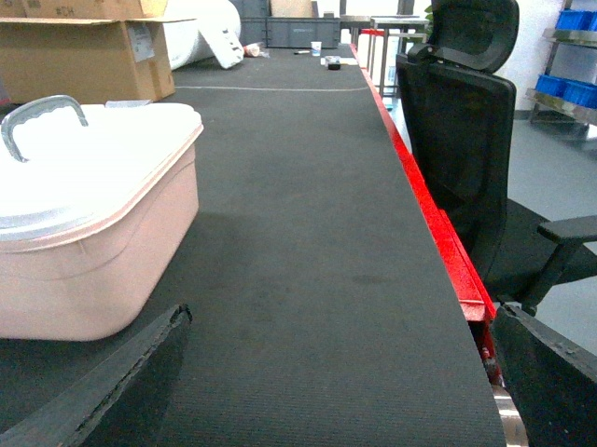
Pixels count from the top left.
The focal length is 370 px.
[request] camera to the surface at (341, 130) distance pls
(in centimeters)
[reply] Somewhere near 97.7 cm.
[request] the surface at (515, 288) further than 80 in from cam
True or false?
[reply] False
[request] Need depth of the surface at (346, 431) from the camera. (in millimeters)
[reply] It's 298 mm away.
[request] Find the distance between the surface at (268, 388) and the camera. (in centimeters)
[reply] About 32.8 cm from the camera.
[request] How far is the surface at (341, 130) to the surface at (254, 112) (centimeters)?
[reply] My estimate is 31.8 cm.
